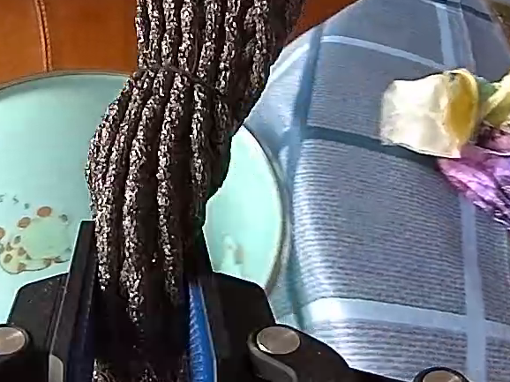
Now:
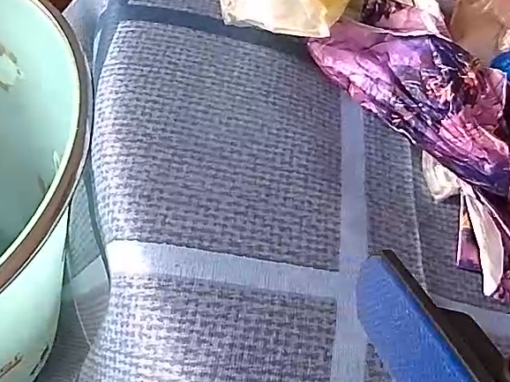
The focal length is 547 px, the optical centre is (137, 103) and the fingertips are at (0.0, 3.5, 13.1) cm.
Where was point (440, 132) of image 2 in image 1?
out of view
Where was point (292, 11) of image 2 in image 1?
[435, 140]
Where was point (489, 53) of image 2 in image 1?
out of view
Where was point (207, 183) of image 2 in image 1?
[380, 258]
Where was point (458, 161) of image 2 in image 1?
out of view
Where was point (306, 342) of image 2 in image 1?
[450, 359]
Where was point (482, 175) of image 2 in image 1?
out of view
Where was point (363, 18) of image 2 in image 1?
[477, 140]
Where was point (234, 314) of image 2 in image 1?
[406, 342]
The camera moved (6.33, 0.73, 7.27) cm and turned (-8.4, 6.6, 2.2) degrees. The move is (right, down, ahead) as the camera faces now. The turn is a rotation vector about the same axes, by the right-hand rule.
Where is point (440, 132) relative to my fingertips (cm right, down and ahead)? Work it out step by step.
Same point in image 1: out of view, so can't triangulate
Depth by eye ≈ 16.4 cm
Right of the camera ≈ 10.2 cm
Down from the camera ≈ 1.0 cm
Offset = (right, down, depth) - fingertips = (10.2, 1.0, 16.4) - (0.0, 3.5, 13.1) = (10.2, -2.5, 3.3) cm
Between the fingers? no
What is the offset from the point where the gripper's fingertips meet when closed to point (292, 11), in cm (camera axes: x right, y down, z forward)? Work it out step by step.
Same point in image 1: (435, 140)
Lens distortion: too large to triangulate
Depth by eye ≈ 17.9 cm
Right of the camera ≈ 5.3 cm
Down from the camera ≈ -3.2 cm
Offset = (right, down, depth) - fingertips = (5.3, -3.2, 17.9) - (0.0, 3.5, 13.1) = (5.3, -6.7, 4.8) cm
Between the fingers? no
